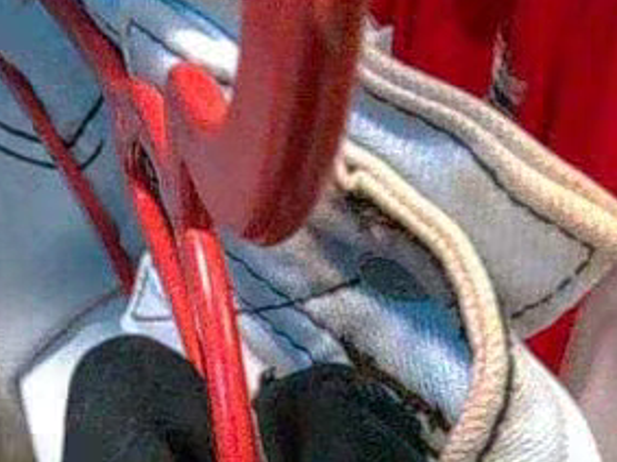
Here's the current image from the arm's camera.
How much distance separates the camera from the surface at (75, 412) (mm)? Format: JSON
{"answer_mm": 79}
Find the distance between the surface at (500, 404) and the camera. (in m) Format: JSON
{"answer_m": 0.086}
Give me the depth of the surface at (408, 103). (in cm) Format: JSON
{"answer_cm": 9.3}
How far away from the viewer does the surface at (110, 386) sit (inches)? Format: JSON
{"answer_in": 3.2}
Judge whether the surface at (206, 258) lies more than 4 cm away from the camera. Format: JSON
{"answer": true}
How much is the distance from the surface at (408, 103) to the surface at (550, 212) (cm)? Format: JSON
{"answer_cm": 1.8}
